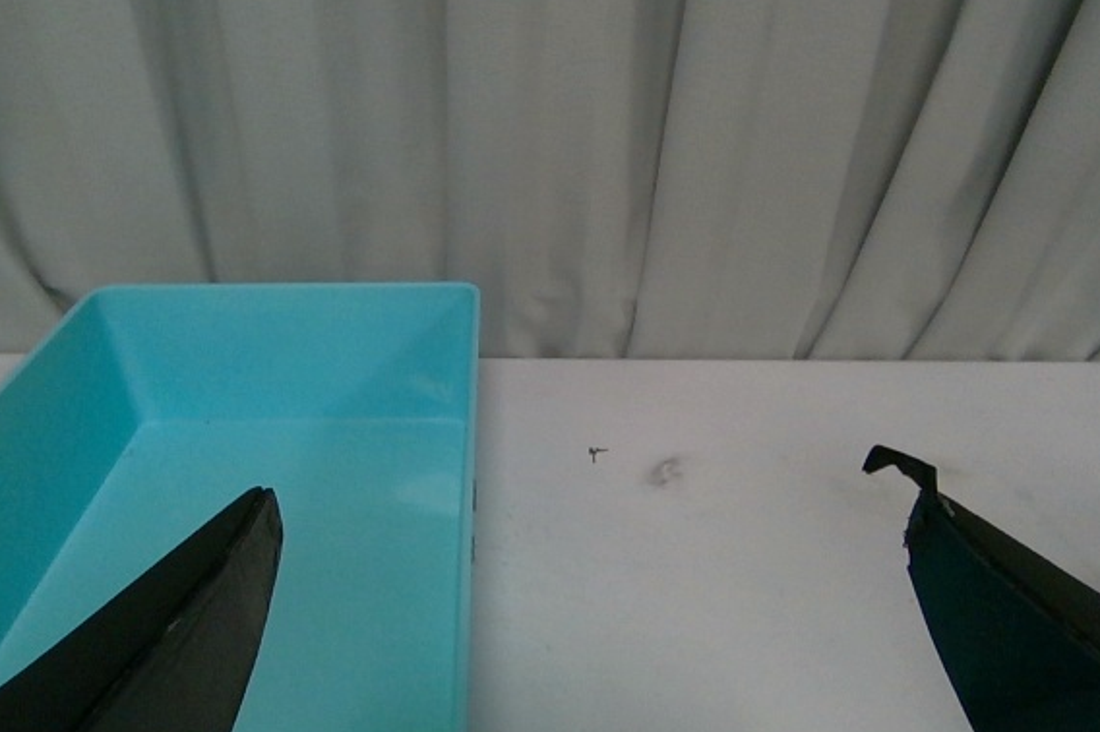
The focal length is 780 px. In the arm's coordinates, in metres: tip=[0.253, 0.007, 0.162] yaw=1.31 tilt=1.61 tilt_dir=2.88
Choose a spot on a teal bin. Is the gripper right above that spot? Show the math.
Teal bin: at (277, 436)
Where the gripper would land: below the picture
Error right in the picture ≈ -0.156 m
Error up in the picture ≈ 0.337 m
Picture right, in the arm's axes = (cos(yaw), sin(yaw)) = (cos(1.31), sin(1.31)) = (0.258, 0.966)
Picture up, in the arm's axes = (-sin(yaw), cos(yaw)) = (-0.966, 0.258)
Move = error right · picture right + error up · picture up = -0.156 · (0.258, 0.966) + 0.337 · (-0.966, 0.258) = (-0.366, -0.064) m
Goal = tip + move = (0.253, 0.007) + (-0.366, -0.064) = (-0.113, -0.057) m
Distance to move = √((-0.366)² + (-0.064)²) = 0.372 m
Lined up (within 0.02 m)? 0.372 ≥ 0.02, so no
